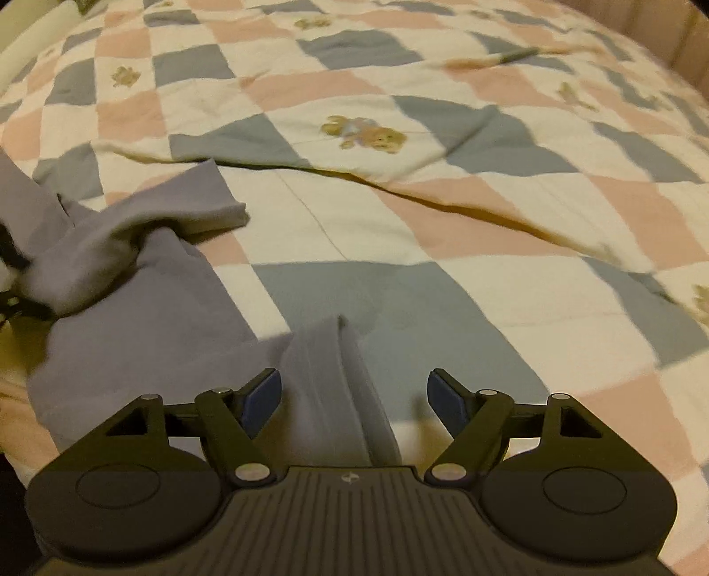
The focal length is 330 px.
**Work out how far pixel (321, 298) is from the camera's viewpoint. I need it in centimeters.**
roughly 22.8 centimeters

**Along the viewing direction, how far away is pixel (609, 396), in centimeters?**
roughly 18.7 centimeters

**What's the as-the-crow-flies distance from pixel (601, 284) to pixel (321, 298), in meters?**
roughly 0.238 meters

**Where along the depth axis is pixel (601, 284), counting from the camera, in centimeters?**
roughly 22.8 centimeters

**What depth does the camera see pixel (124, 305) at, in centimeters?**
roughly 21.6 centimeters

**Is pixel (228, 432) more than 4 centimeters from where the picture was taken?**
yes

